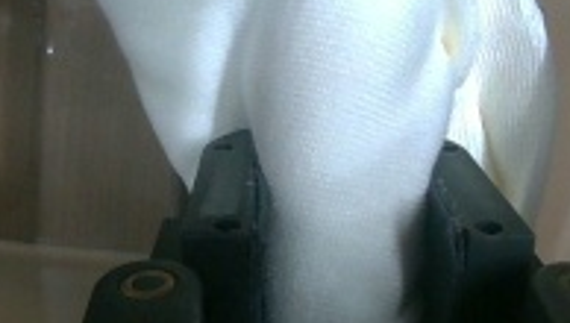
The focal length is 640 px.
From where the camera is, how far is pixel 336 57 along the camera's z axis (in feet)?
0.283

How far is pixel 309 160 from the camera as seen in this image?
0.289ft

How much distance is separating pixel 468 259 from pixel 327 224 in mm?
20

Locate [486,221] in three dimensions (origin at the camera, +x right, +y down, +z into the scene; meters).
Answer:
(0.025, 0.008, 0.080)

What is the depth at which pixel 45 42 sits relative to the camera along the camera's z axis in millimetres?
153

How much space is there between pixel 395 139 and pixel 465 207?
0.013 metres

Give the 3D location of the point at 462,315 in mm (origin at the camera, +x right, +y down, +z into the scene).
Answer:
(22, 19, 79)

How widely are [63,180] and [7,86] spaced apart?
0.088ft

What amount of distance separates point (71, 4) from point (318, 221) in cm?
9.6

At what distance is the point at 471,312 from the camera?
79 mm

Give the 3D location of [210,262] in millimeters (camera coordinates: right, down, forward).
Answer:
(-9, 12, 77)

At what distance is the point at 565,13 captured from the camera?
4.03 inches

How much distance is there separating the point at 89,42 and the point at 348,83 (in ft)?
0.293

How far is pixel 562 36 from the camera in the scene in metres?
0.098

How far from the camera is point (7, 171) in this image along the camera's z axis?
0.160 metres

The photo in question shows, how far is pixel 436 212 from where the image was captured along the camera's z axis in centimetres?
8.6

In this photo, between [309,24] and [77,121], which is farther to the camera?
[77,121]

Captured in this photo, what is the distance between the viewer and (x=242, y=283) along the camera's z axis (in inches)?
3.06

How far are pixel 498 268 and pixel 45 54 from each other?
0.120 m

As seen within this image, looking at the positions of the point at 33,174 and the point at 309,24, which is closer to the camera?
the point at 309,24
